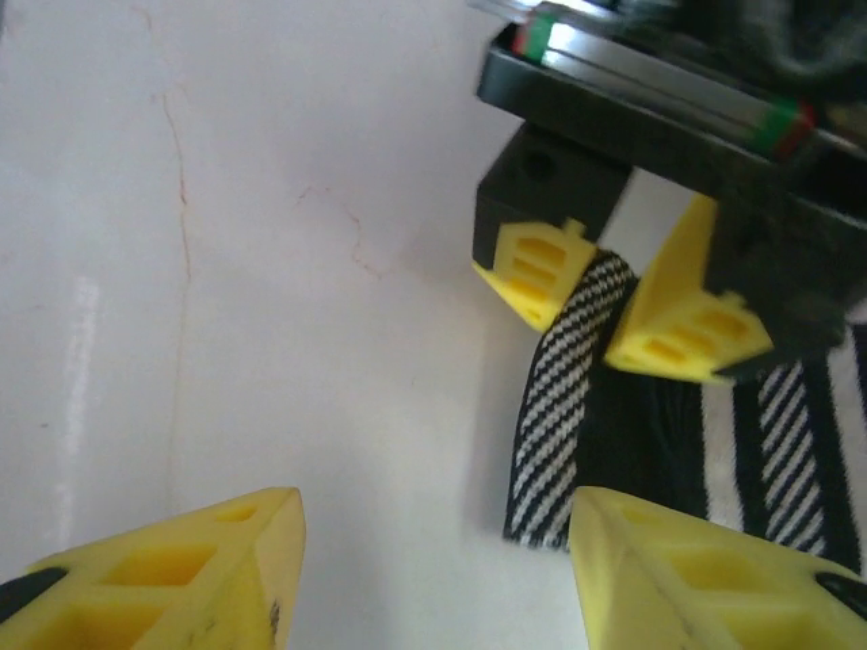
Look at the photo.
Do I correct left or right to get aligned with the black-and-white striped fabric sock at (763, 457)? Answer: Right.
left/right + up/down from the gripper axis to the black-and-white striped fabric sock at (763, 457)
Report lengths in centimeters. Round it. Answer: Right by 11cm; down by 4cm.
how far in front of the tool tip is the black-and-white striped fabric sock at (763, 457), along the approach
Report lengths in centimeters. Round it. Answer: 7cm.
